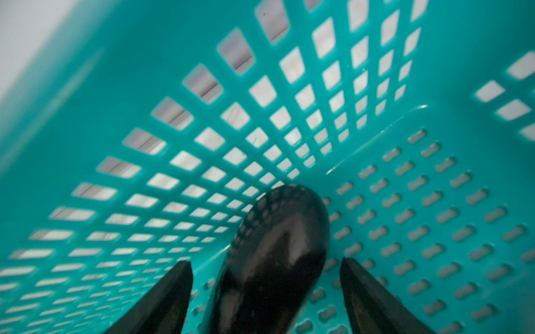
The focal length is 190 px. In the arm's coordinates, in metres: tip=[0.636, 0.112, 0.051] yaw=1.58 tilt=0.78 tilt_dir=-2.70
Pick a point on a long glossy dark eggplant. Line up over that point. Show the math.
Long glossy dark eggplant: pixel (274, 255)
Going straight down, the gripper lands at: (262, 268)
Gap right in the picture ~ 0.011 m
Gap up in the picture ~ 0.009 m
Picture right, in the arm's axes = (cos(yaw), sin(yaw)) = (cos(1.58), sin(1.58)) = (-0.009, 1.000)
Picture up, in the arm's axes = (-sin(yaw), cos(yaw)) = (-1.000, -0.009)
Move = gap right * picture right + gap up * picture up = 0.011 * (-0.009, 1.000) + 0.009 * (-1.000, -0.009) = (-0.009, 0.011) m
Target = tip + move = (0.636, 0.112) + (-0.009, 0.011) = (0.627, 0.123) m
Length of the move = sqrt((-0.009)**2 + 0.011**2) = 0.014 m
Lined up before moving (within 0.02 m)? 0.014 < 0.02, so yes
